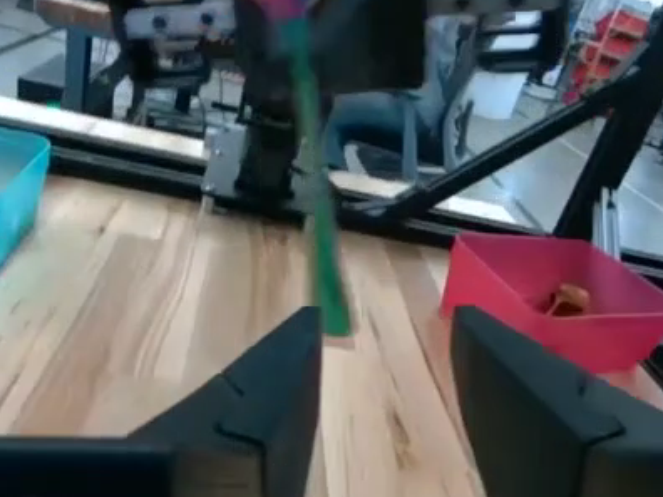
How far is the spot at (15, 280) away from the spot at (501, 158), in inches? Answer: Approximately 18.1 in.
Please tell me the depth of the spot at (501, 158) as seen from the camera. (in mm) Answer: Approximately 572 mm.
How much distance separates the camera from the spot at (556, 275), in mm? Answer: Approximately 548 mm.
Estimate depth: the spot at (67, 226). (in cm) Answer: Approximately 45.8 cm.
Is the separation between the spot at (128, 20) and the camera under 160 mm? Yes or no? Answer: No.
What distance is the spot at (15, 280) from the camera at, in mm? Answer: Approximately 382 mm.
